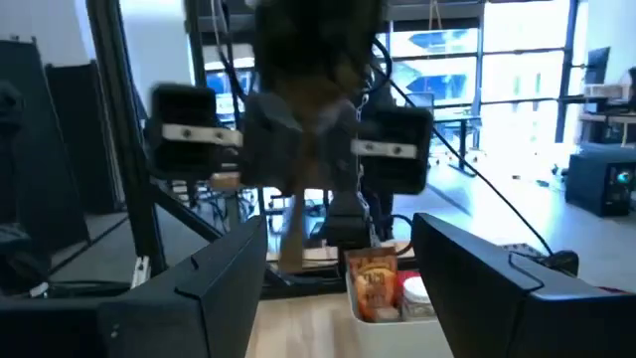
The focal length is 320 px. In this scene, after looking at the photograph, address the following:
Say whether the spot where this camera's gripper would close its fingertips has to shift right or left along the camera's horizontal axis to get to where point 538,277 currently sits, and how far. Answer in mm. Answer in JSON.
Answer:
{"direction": "right", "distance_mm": 35}

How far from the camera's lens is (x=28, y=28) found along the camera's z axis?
280.2 centimetres

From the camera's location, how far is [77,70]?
302.6 centimetres

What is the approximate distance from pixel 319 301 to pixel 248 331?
1.724 feet

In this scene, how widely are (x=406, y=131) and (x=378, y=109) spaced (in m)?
0.026

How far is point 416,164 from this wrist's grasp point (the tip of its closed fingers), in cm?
13.8

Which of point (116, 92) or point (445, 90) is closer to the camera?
point (116, 92)

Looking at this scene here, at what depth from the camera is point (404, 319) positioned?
41.9cm

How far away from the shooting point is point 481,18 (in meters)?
4.059

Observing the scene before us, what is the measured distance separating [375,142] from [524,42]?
4.998m

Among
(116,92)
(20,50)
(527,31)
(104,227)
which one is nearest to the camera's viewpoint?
(116,92)

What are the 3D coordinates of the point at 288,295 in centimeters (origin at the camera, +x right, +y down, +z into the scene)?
(-5.0, 22.1, 59.8)

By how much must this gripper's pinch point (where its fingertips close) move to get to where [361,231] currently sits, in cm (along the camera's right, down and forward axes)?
(7.0, 7.7, 46.1)

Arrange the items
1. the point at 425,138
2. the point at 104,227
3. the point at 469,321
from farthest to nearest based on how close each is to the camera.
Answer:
the point at 104,227
the point at 425,138
the point at 469,321

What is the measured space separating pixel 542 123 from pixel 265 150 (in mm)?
5028

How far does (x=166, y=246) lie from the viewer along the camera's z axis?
1.871 ft

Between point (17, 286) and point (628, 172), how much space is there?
14.956ft

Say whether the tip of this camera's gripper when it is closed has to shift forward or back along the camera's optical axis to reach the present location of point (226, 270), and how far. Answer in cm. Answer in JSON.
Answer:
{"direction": "back", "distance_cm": 4.0}

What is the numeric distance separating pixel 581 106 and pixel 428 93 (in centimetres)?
178.3

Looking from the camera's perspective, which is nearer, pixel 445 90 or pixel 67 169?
pixel 67 169

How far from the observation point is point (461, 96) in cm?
423.0

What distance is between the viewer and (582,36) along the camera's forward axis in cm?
397.3

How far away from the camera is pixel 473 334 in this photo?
0.079 metres

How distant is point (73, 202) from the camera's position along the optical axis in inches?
113.97

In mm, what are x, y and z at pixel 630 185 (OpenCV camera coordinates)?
(3211, 88, 3246)

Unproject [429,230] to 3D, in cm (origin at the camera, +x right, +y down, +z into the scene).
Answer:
(3.7, 1.7, 10.3)
